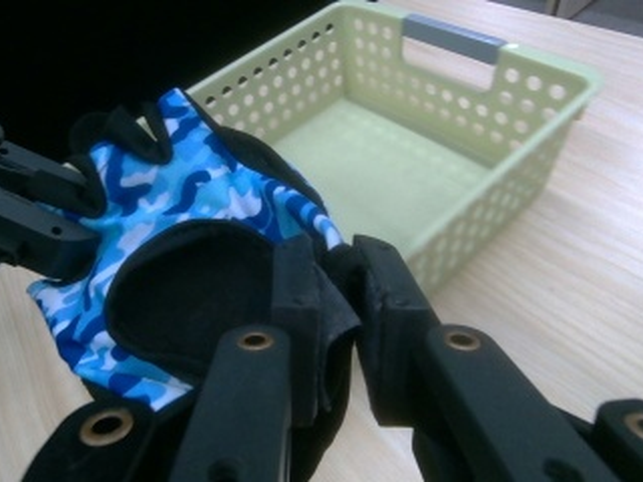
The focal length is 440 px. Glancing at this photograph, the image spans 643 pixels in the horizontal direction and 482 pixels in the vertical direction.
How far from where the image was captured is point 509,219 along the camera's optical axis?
292mm

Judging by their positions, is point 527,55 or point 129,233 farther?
point 527,55

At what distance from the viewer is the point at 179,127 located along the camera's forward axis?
13.3cm

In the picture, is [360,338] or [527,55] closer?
[360,338]

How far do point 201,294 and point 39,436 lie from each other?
0.771 ft

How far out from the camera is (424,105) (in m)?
0.352

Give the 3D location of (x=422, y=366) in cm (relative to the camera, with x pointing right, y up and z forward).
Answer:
(1.6, -2.0, 6.9)

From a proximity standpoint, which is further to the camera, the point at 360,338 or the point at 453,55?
the point at 453,55

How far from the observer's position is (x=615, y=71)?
37.5 centimetres

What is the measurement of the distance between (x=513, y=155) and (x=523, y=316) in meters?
0.094

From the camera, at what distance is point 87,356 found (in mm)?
95

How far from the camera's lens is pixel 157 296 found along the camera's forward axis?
0.094 meters

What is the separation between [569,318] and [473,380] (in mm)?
226

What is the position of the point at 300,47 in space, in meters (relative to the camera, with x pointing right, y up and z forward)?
(-0.018, 0.158, 0.356)

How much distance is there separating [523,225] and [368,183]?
0.110 metres

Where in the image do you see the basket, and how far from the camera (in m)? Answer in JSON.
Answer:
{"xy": [509, 91], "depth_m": 0.292}

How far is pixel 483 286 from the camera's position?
271mm

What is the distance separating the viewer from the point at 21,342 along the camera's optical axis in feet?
0.959

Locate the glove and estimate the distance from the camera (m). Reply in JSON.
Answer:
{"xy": [167, 181], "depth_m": 0.128}
